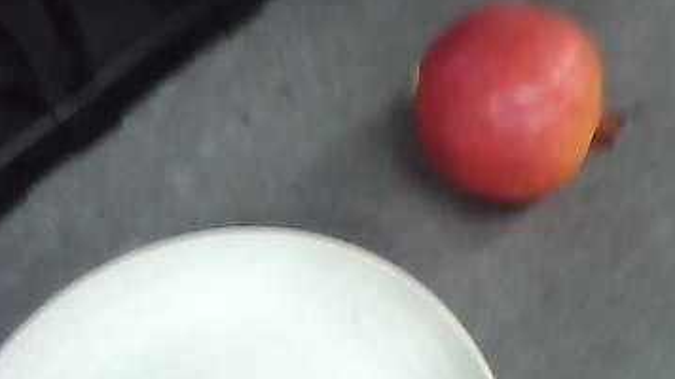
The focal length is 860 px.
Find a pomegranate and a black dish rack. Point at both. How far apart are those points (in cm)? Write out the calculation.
Pomegranate: pixel (507, 93), depth ~ 33.8 cm
Black dish rack: pixel (18, 46), depth ~ 37.9 cm
Gap across the image ~ 21.4 cm
Depth gap = 37.9 - 33.8 = 4.1 cm
Distance = sqrt(gap across the image**2 + depth gap**2) = sqrt(21.4**2 + 4.1**2) = 21.8 cm
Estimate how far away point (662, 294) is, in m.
0.376
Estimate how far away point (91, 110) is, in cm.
38.1
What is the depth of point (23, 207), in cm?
37.8
